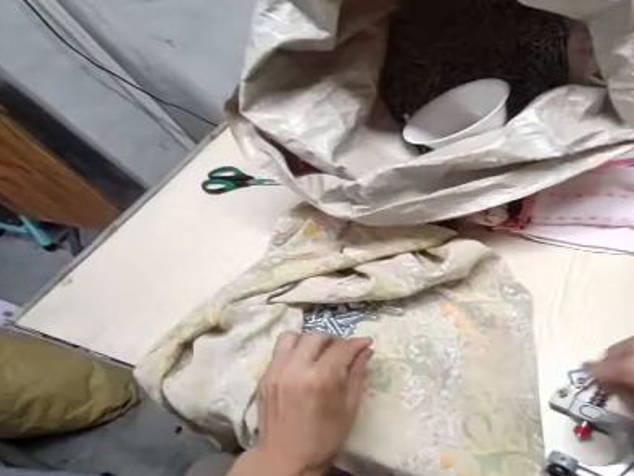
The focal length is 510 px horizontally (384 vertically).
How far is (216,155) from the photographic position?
29.36 inches

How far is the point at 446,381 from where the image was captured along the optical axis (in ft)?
1.295

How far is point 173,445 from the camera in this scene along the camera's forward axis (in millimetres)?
1298

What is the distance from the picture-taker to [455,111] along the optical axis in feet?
1.614

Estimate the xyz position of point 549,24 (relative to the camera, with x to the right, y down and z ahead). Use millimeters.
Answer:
(271, -327, 565)

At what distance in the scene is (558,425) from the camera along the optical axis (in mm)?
341

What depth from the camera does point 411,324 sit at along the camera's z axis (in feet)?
1.460

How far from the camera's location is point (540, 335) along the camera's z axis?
39.5cm

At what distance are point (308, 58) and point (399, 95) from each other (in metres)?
0.154

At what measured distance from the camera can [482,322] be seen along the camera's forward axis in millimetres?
413

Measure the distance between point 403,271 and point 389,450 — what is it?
189 mm

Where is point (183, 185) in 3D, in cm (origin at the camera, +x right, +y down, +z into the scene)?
(-17.7, -9.6, 74.1)

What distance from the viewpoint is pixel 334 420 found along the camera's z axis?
326 mm

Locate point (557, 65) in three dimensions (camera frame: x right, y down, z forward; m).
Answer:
(0.276, -0.261, 0.555)

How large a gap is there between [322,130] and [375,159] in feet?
0.194
